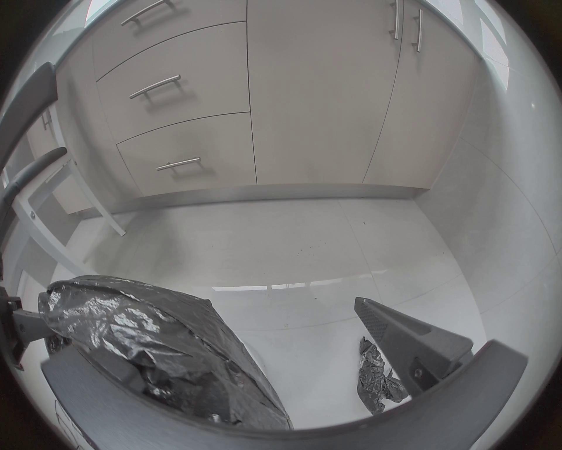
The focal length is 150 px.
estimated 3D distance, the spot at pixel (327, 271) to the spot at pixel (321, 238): 11.5 cm
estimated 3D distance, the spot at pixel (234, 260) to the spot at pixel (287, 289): 17.4 cm
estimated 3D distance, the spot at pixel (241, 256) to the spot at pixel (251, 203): 23.8 cm
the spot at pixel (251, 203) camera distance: 59.1 cm
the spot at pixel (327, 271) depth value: 40.7 cm
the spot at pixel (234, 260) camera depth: 42.5 cm
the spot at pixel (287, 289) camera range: 37.3 cm
